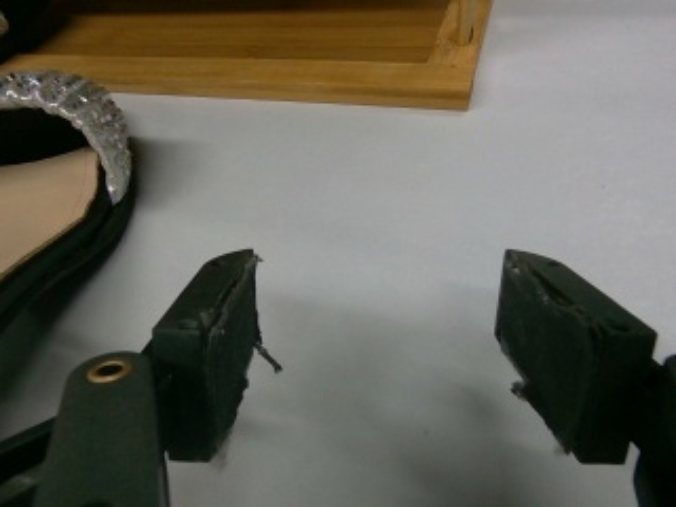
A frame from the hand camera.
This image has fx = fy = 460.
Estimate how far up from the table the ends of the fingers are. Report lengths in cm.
The drop is 2.6 cm.
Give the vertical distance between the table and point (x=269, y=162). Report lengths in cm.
It's 0.0 cm up.
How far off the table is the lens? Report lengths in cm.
It's 11.9 cm up.
